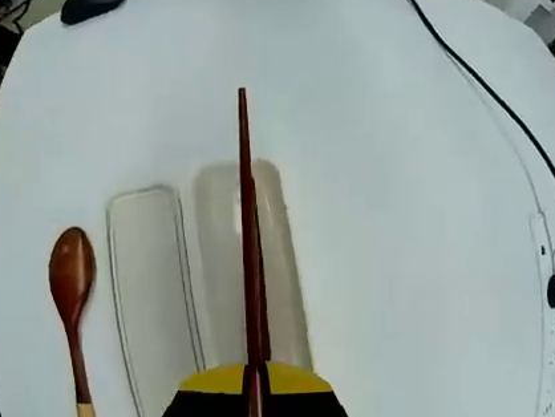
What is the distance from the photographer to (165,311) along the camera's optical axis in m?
0.158

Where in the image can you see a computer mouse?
(93, 1)

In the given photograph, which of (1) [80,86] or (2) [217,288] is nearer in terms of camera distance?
(2) [217,288]

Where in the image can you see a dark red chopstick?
(244, 234)

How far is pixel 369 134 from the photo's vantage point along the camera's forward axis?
209 millimetres

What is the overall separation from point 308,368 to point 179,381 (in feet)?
0.272

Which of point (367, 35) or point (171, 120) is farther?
point (367, 35)

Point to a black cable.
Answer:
[529,133]

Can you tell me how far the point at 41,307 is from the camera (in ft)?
0.482

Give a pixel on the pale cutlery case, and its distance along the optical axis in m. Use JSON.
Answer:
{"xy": [209, 276], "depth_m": 0.167}

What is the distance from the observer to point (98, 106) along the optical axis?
19.8cm

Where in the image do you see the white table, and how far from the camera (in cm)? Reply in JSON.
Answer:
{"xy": [381, 167], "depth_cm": 20.1}

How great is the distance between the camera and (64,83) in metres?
0.205

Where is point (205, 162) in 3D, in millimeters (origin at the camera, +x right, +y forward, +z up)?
(-50, 189, 33)

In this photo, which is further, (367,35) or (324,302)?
(367,35)

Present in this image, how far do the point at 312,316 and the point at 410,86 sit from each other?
0.225 m

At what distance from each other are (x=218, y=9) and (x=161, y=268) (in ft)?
0.874

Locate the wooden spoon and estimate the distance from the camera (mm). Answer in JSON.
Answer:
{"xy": [73, 320], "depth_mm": 143}

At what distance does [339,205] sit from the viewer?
0.189m

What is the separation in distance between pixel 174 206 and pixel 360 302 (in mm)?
139

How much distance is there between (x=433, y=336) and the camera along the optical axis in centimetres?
16.9

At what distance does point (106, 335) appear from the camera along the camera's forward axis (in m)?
0.149

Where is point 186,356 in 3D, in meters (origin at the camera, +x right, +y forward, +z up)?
(-0.056, 0.151, -0.092)
